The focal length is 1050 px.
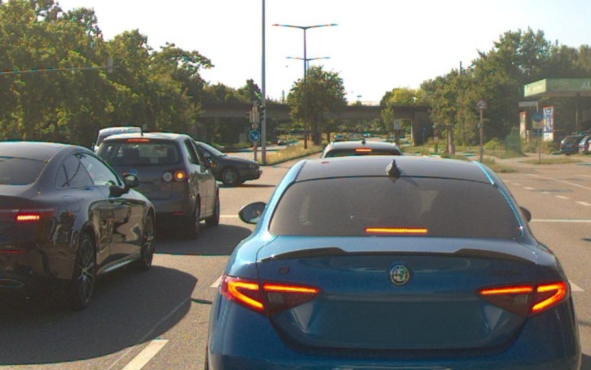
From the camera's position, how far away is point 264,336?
4610mm

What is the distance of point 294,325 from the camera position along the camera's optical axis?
4634 mm

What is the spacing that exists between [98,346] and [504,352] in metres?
4.20

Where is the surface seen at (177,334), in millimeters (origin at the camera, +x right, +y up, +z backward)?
(-920, -1115, -8454)

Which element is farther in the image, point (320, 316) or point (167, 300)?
point (167, 300)

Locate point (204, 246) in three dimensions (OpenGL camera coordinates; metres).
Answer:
(-1.29, -0.84, -15.32)

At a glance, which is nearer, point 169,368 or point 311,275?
point 311,275

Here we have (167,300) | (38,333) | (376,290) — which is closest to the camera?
(376,290)

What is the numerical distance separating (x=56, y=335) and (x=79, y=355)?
0.85 m

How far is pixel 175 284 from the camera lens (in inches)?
450

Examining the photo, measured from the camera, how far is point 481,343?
180 inches

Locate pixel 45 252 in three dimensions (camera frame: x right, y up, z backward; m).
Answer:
(-2.05, -0.53, -8.96)

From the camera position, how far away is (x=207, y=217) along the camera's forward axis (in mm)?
17531

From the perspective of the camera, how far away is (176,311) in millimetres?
9570

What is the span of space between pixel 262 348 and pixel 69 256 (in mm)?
5064

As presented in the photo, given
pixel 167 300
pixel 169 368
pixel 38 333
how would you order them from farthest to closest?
pixel 167 300
pixel 38 333
pixel 169 368

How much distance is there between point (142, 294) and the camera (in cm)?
1062

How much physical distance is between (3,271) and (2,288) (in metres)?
0.12

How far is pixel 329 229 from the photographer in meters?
4.71

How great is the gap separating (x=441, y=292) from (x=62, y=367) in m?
3.54

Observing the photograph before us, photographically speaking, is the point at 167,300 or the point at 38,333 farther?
the point at 167,300

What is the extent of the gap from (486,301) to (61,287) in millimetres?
5490

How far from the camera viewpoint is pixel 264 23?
61.4 metres
